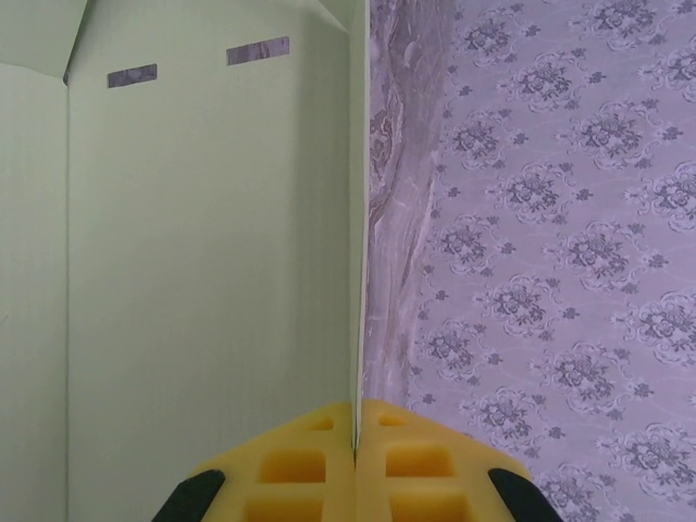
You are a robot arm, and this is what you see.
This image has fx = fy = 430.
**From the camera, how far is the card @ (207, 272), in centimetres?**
Approx. 13.6 cm

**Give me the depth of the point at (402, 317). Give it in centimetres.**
Approx. 42.2 cm

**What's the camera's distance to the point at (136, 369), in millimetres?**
Approx. 140 mm

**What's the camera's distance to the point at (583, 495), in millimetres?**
Approx. 393 mm

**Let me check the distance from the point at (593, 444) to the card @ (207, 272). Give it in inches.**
Approx. 16.2 in

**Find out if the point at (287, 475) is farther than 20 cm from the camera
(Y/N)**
N

